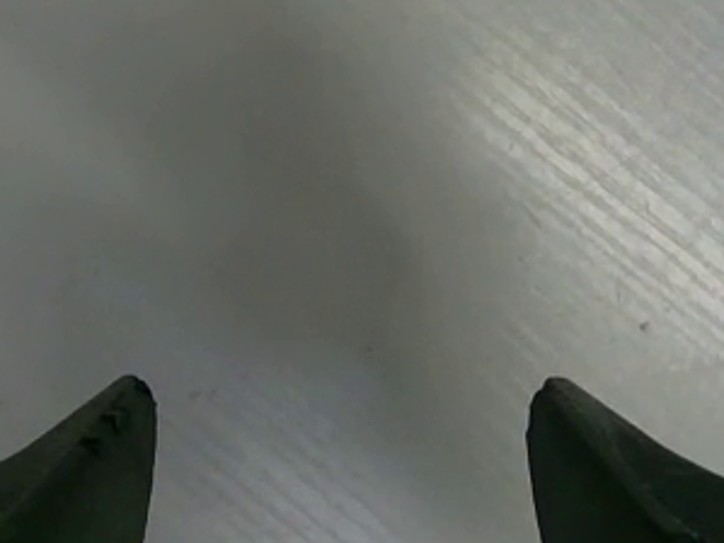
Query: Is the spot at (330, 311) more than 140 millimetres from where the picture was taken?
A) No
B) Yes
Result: B
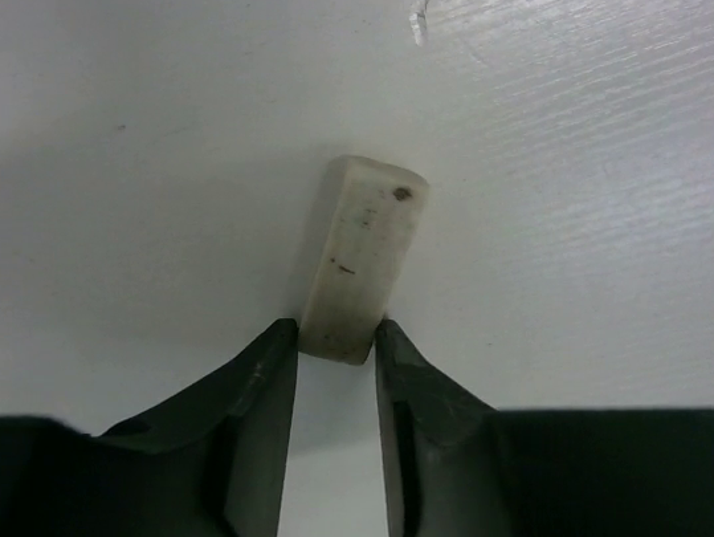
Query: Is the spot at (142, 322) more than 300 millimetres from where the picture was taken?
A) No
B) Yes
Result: A
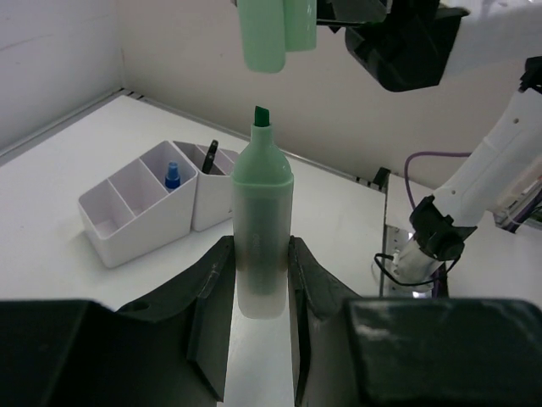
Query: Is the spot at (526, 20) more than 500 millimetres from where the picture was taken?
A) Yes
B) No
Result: B
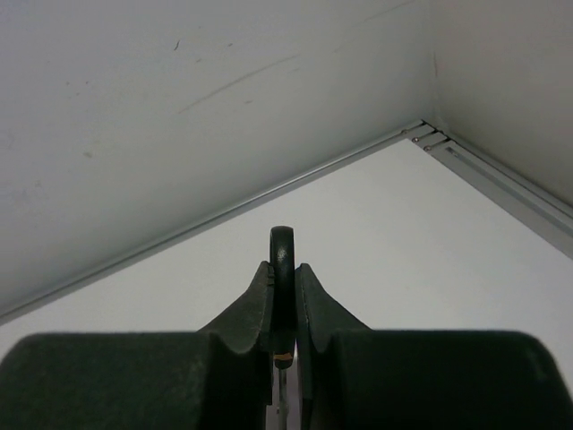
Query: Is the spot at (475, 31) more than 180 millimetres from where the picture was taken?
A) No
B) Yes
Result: B
